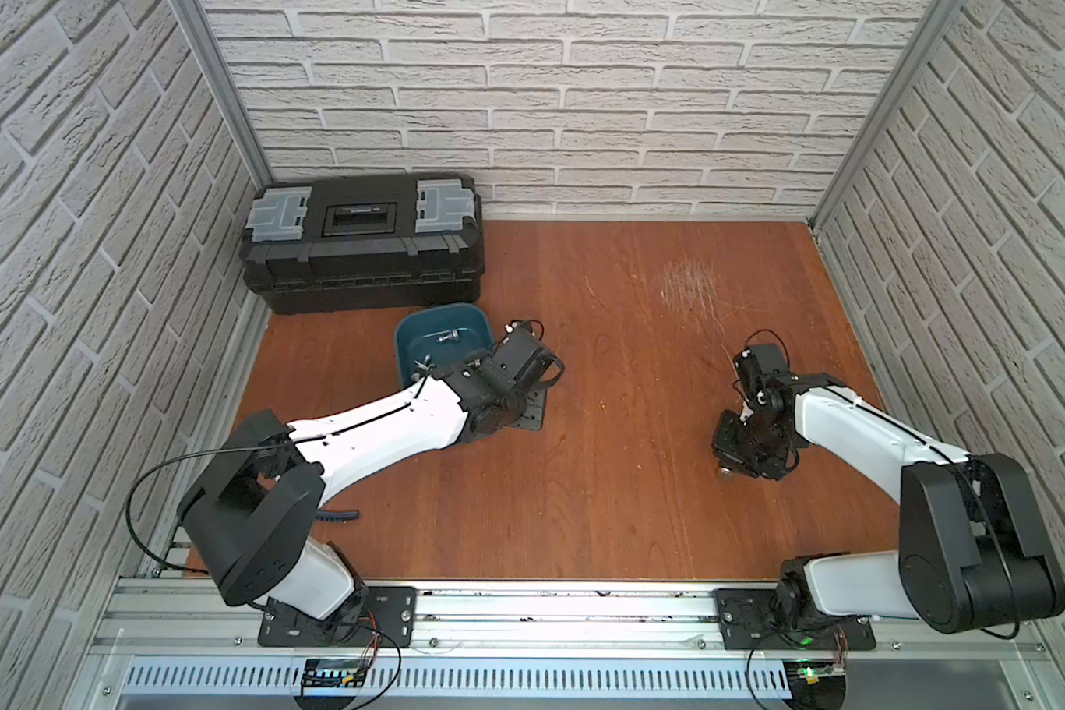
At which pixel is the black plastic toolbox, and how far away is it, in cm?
(354, 241), 95.3 cm
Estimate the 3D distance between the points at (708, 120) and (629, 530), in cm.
74.5
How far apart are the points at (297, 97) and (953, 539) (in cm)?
110.2
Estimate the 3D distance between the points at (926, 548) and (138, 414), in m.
0.946
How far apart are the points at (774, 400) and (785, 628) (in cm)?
30.9
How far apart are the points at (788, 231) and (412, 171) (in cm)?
81.7
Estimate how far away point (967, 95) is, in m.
0.861
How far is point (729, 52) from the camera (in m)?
0.976
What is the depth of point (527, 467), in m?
0.891
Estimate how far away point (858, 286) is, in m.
1.138
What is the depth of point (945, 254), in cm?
90.1
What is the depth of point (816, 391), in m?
0.638
